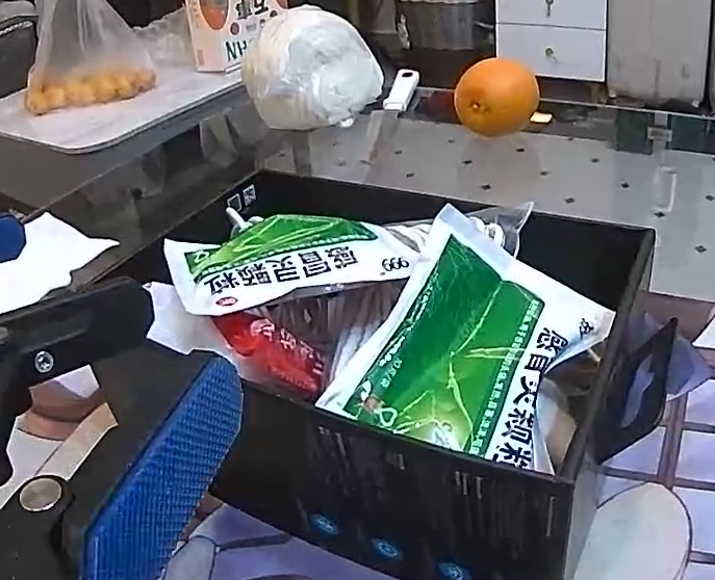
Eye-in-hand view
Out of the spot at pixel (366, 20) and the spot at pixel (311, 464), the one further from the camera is the spot at pixel (366, 20).
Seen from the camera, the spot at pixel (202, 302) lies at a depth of eight inches.
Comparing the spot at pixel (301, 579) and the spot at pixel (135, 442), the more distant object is the spot at pixel (301, 579).
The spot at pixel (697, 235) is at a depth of thirteen inches.
